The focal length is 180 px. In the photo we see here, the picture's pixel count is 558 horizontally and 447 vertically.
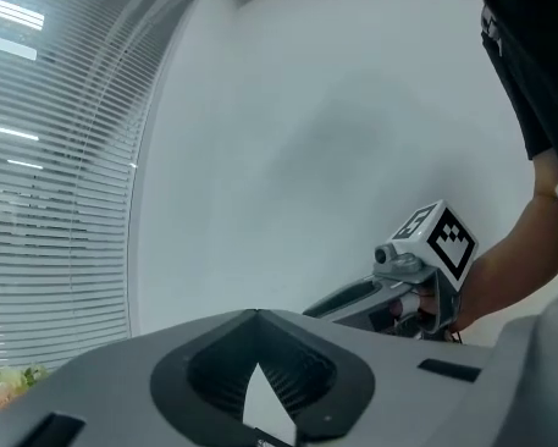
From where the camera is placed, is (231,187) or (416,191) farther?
(231,187)

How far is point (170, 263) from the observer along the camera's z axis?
0.56 meters

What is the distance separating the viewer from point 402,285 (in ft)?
0.51

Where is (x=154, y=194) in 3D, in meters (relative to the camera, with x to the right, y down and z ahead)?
(-0.404, -0.093, 0.517)

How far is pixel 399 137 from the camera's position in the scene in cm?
43.4

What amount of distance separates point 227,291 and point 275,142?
0.48 metres

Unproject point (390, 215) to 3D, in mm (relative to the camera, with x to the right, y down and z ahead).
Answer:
(292, -20, 450)

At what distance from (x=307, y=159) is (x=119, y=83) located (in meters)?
0.64

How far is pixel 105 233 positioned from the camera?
0.39 meters

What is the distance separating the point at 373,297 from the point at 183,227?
586 millimetres

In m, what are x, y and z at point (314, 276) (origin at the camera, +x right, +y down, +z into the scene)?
(0.096, 0.142, 0.483)

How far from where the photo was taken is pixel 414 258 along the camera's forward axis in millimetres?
159

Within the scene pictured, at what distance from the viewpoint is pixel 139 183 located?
0.47 m

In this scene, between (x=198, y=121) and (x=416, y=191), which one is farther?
(x=198, y=121)

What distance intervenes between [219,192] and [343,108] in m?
0.47

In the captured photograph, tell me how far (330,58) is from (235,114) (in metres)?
0.40

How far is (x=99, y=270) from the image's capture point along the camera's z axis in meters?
0.37

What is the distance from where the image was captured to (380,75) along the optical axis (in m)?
0.44

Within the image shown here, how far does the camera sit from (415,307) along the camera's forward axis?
0.485ft

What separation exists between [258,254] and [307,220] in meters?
0.17
